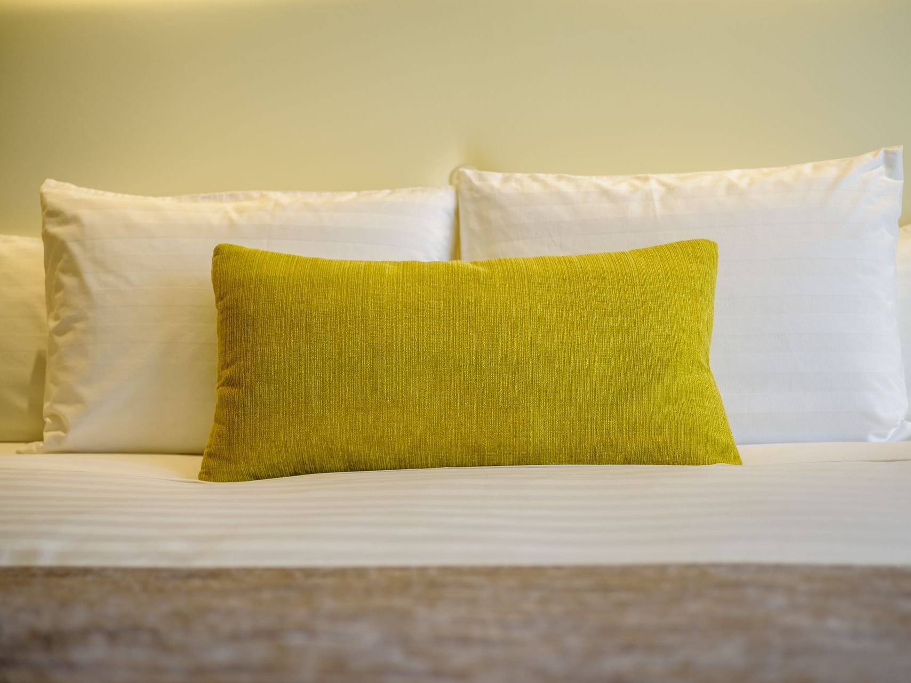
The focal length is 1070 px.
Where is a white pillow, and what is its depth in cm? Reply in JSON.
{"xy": [171, 300], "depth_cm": 138.0}
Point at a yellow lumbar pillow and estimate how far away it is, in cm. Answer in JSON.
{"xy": [465, 363], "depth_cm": 117.6}
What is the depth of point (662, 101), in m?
1.68
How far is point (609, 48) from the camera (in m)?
1.68
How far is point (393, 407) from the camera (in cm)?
117.1
